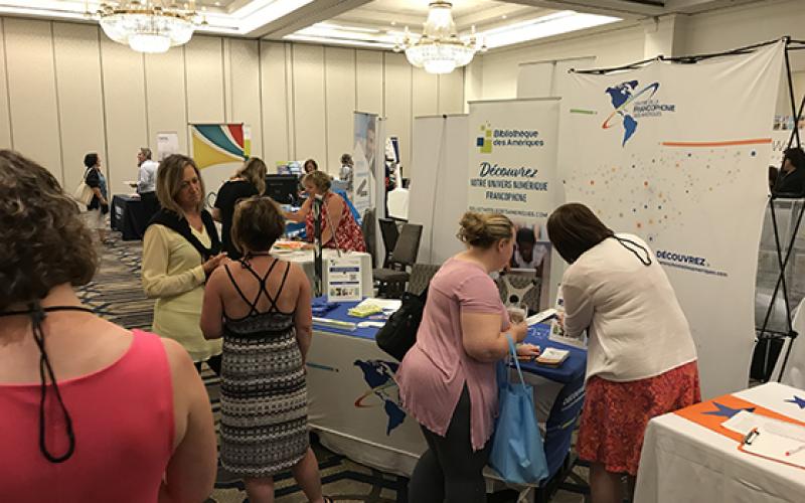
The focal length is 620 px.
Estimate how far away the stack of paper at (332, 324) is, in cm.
318.8
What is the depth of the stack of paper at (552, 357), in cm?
268.4
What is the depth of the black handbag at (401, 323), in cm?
245.5
